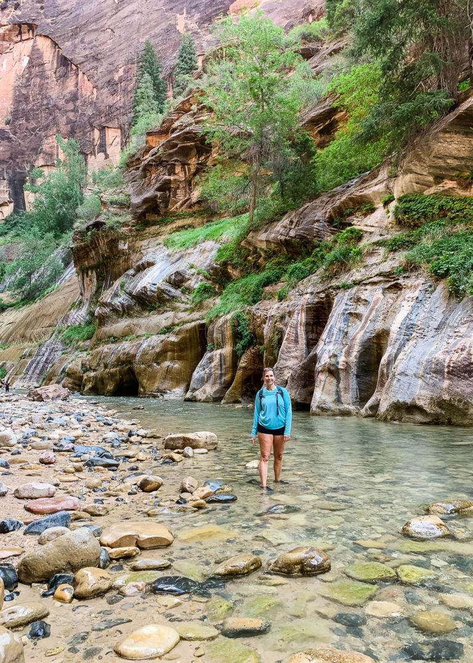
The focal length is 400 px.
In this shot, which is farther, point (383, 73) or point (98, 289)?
point (98, 289)

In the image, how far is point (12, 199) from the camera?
211 feet

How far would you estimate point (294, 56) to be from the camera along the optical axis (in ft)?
77.3

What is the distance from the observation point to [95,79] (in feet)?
207

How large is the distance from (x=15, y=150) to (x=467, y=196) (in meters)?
71.7

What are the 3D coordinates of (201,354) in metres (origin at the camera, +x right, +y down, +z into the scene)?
(-1.75, 1.16, 20.27)

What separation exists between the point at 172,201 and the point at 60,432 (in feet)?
87.4

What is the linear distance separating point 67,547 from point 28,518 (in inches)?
48.2

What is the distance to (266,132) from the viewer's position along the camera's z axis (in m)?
22.0

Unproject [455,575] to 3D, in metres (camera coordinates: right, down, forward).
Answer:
(1.38, 1.53, 2.54)

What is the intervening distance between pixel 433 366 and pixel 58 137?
64.6 meters

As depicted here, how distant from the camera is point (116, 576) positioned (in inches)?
106

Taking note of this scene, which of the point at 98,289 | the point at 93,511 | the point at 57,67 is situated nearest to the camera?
the point at 93,511

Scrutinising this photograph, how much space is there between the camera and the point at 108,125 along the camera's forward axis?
6025 cm

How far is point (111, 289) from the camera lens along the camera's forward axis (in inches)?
1195

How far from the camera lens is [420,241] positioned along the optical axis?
37.6 feet

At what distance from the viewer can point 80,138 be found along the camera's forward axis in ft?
202

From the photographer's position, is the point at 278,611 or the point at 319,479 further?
the point at 319,479

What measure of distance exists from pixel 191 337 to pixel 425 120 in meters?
13.2

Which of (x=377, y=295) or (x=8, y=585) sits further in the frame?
(x=377, y=295)

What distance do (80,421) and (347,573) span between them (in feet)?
30.9

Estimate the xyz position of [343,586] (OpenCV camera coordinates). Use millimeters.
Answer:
(654, 1563, 2467)

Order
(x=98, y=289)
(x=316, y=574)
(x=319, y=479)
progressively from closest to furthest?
(x=316, y=574)
(x=319, y=479)
(x=98, y=289)
